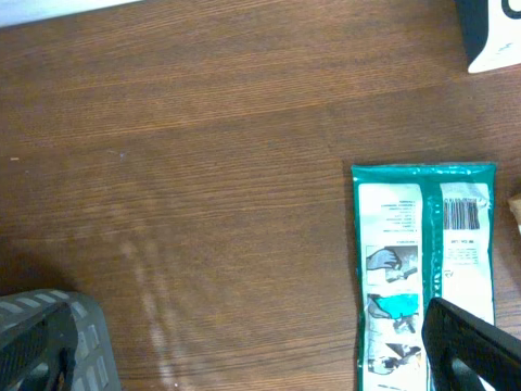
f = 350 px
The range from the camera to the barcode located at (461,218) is 34.6 centimeters.
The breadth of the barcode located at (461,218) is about 3.3 centimeters.
